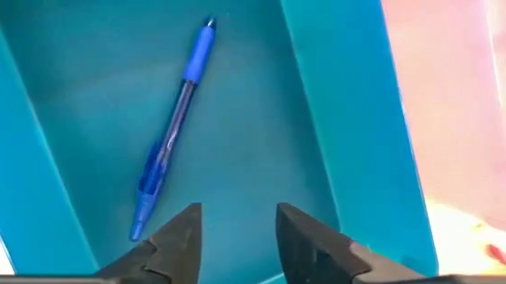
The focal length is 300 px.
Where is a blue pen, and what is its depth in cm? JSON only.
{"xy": [171, 136], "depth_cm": 18.3}
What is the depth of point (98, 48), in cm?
17.1
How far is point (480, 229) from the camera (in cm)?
25.5
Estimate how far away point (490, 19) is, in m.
0.240
